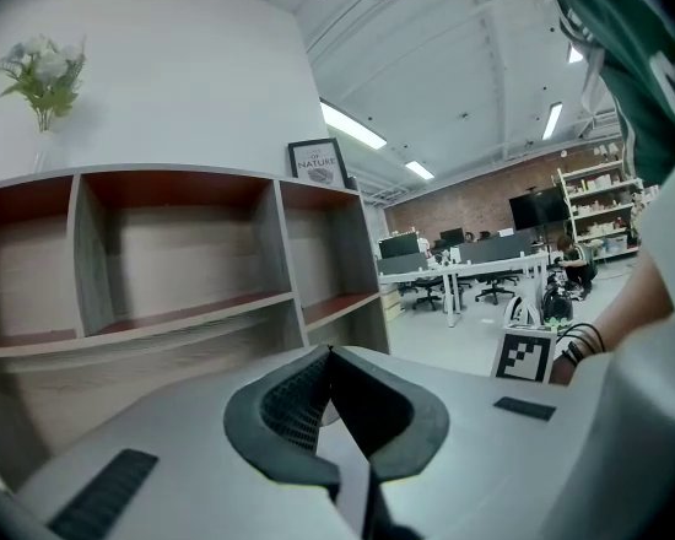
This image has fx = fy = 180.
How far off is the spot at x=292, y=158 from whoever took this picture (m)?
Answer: Roughly 0.487 metres.
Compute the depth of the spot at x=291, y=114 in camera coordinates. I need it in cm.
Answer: 51.8 centimetres from the camera.
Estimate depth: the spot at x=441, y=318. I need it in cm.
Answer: 262.5 centimetres, roughly.
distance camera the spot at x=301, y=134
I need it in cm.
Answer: About 54.3 centimetres.
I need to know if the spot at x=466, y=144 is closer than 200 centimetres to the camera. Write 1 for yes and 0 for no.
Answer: 0
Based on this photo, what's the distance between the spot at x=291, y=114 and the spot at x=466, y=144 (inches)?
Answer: Close to 167.0 inches.
